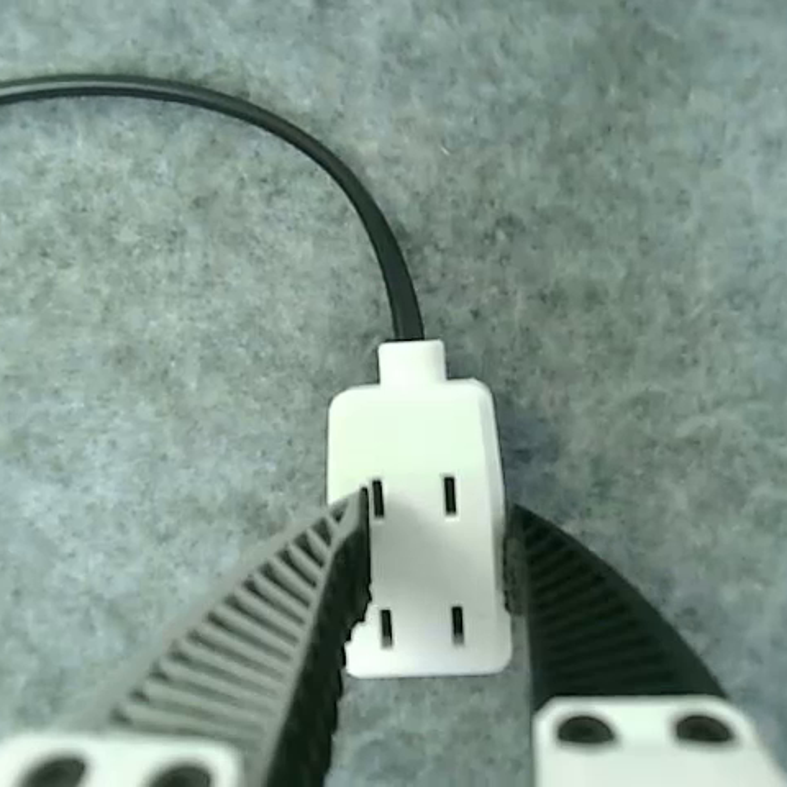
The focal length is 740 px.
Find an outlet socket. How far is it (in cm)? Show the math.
Location: (420, 523)
Endpoints: (405, 343), (428, 675)
Apparent span = √((428 - 405)² + (675 - 343)²) = 333 px
Real span ≈ 5.5 cm
Distance from the camera = focal length × real span / apparent span = 740 × 5.5 / 333 = 12.2 cm
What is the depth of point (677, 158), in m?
0.142
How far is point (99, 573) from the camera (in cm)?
13.6
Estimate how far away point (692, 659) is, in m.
0.088
